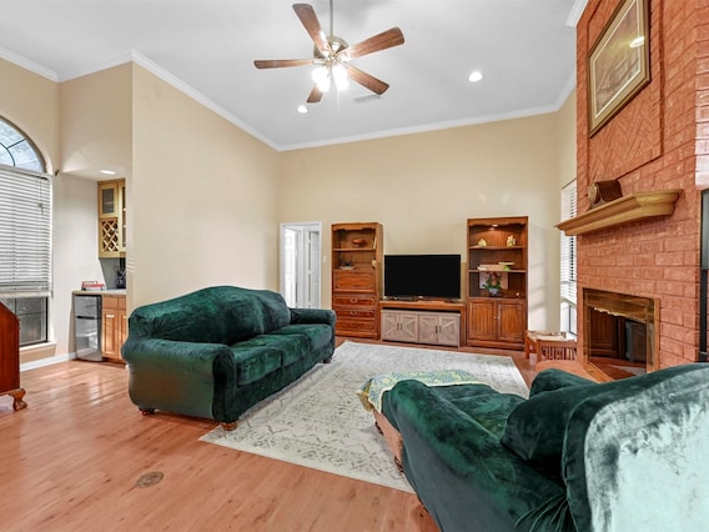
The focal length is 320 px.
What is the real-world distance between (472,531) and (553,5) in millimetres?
4045

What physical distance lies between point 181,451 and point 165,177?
321cm

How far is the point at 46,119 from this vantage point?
3869 millimetres

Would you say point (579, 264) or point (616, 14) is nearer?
point (616, 14)

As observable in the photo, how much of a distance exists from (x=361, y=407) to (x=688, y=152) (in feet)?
8.86

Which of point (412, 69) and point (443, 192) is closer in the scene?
point (412, 69)

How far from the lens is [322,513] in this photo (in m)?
1.65

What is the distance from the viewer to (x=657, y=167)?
2.00 metres

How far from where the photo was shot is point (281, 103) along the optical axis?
15.7ft

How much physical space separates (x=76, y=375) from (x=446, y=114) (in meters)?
6.10

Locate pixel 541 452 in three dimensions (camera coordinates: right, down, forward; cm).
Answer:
(52, 53, 94)

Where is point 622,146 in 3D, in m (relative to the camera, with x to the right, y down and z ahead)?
(1.89, -0.84, 2.39)

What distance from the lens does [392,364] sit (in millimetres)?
4170

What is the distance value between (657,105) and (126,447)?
398 cm

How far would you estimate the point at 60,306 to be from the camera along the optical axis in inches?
156

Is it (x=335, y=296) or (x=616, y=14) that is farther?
(x=335, y=296)

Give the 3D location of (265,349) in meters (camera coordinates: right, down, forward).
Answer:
(-0.78, 0.73, 2.80)

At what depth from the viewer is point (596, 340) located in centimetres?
285

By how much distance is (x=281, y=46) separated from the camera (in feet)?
11.6

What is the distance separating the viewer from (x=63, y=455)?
2.06 metres

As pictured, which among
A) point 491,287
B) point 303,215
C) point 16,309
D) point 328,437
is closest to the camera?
point 328,437

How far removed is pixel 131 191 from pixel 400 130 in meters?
4.26

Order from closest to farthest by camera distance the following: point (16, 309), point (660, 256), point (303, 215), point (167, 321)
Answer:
point (660, 256) < point (167, 321) < point (16, 309) < point (303, 215)
